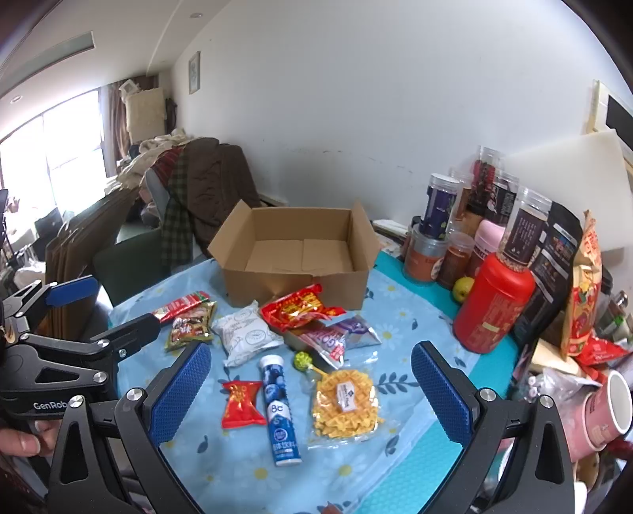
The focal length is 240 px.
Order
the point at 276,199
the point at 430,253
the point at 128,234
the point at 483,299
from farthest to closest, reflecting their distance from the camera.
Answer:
the point at 128,234
the point at 276,199
the point at 430,253
the point at 483,299

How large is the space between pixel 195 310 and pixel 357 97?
725 mm

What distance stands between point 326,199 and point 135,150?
2.135 m

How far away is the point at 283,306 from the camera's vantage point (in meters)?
0.334

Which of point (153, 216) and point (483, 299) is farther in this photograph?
point (153, 216)

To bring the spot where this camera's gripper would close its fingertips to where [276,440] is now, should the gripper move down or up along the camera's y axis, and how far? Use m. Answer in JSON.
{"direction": "down", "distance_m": 0.147}

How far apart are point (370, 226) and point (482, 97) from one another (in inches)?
17.17

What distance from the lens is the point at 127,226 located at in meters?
1.408

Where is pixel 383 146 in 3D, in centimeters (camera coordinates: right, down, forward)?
(20.7, -36.0, 62.7)

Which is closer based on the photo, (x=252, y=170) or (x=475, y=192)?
(x=475, y=192)

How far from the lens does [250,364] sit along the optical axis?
322mm

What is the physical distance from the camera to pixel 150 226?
4.514 feet

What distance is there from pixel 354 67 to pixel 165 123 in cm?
271.8

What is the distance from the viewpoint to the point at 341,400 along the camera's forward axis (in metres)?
0.245

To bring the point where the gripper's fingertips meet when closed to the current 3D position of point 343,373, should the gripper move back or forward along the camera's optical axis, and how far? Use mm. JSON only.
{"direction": "forward", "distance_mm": 157}

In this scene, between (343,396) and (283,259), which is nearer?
(343,396)

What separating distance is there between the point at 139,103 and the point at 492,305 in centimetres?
335.1

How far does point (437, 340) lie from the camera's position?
35.7 centimetres

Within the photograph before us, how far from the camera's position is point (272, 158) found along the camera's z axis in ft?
3.456

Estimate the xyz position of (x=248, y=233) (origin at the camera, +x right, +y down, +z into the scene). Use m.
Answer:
(-0.140, -0.081, 0.519)

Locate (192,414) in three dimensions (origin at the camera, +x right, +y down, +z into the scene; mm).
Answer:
(-154, 186, 246)

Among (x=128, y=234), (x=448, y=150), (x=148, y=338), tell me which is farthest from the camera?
(x=128, y=234)

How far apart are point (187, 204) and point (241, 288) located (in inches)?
24.19

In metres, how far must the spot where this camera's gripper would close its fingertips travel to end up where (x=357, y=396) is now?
0.181

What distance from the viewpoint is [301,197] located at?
3.290 ft

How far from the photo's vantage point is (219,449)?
8.42 inches

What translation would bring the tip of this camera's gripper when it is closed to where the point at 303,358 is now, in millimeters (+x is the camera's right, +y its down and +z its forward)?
(-13, 82, 181)
